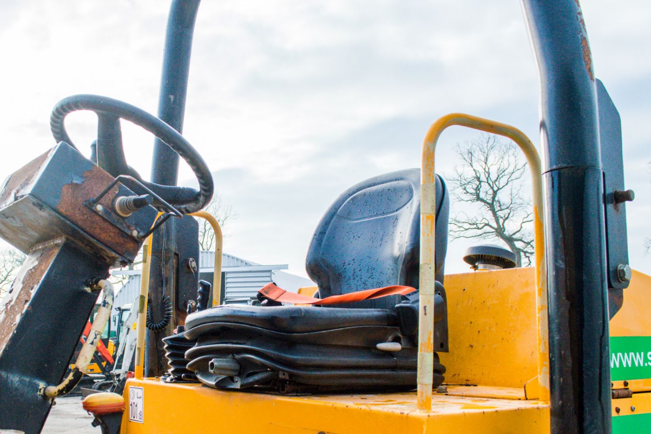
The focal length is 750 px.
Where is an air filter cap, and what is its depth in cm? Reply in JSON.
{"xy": [489, 257], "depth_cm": 237.4}
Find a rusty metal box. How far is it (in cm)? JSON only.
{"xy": [66, 208], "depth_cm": 158.4}
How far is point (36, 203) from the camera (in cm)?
156.1
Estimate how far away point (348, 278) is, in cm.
244.9
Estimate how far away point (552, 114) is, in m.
1.579
